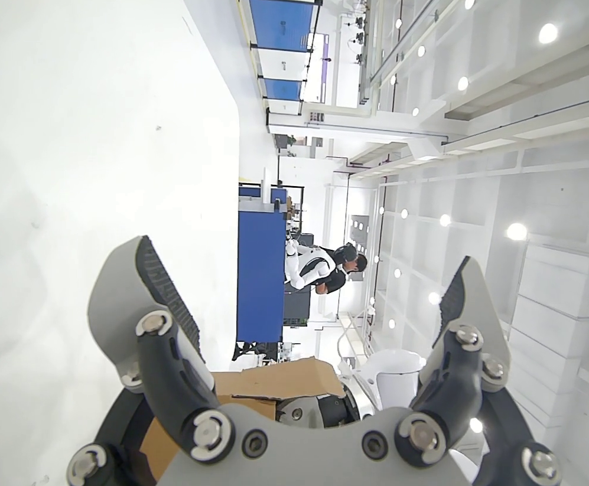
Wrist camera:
Next: the white worktop located at (62,104) or the point at (561,105), which is closer to the camera? the white worktop located at (62,104)
How far into the scene is the point at (456,97), counting from the camera? roughly 4.98 metres
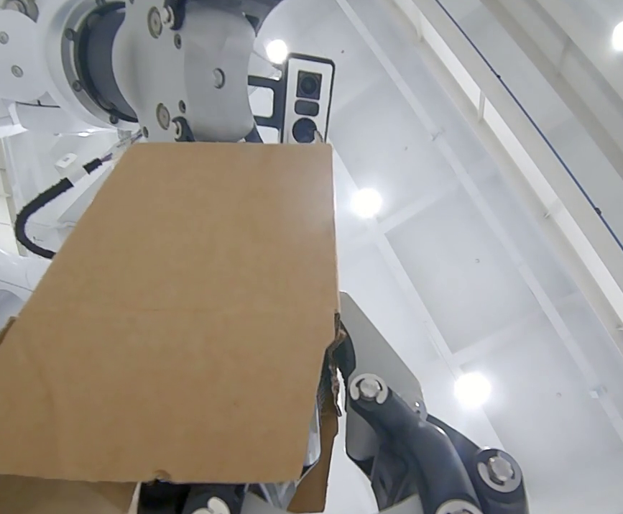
Next: the carton located at (171,313) or the point at (601,26), which is closer to the camera? the carton located at (171,313)
How far into the scene is the point at (570,139), counting from the camera? roughly 4.13 metres
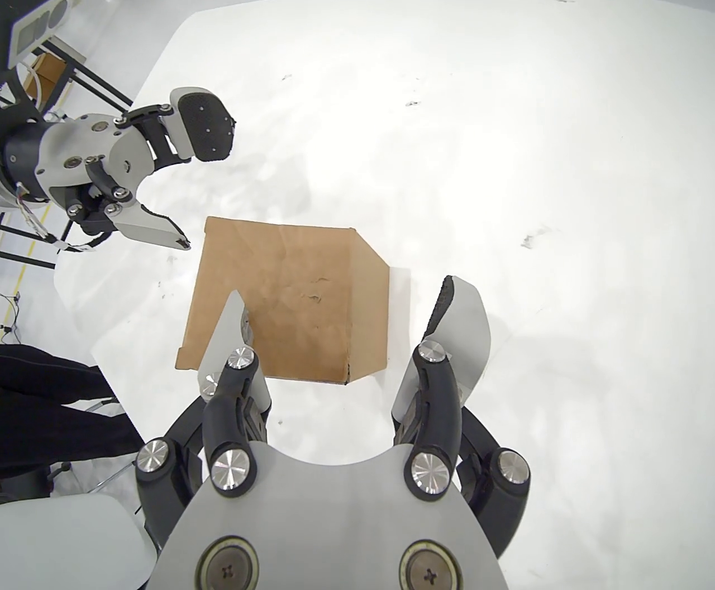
Next: the carton located at (290,280) or the point at (572,26), which is closer to the camera? the carton located at (290,280)
How far into the scene is the point at (80,189), counting from the camera? roughly 0.17 metres
